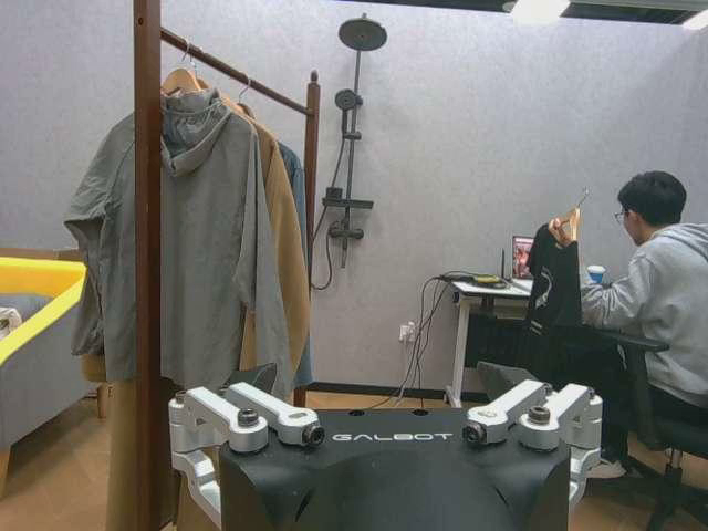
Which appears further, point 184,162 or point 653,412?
point 653,412

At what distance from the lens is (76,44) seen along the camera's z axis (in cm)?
237.7

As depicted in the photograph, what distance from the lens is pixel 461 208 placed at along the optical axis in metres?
2.388

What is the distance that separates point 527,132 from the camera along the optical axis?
2334 millimetres

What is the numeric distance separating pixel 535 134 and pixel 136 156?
6.882 feet

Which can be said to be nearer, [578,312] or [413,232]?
[578,312]

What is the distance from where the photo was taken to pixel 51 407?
5.519ft

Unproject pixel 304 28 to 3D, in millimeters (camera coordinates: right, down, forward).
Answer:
(-267, -1285, 2280)

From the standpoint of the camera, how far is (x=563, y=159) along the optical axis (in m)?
2.349

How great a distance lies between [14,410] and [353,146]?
1818 mm

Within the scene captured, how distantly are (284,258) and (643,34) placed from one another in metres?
2.438

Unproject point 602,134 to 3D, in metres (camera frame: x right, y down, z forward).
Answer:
(1.334, -0.741, 2.329)

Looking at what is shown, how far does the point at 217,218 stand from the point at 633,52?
2.444m

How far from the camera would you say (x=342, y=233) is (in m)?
2.344

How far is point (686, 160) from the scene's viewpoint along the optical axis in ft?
7.485

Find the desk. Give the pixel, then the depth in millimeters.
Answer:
[492, 294], 1930 millimeters

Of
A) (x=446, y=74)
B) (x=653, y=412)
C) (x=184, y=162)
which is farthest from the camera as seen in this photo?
(x=446, y=74)

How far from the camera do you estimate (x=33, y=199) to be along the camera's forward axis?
236.5 cm
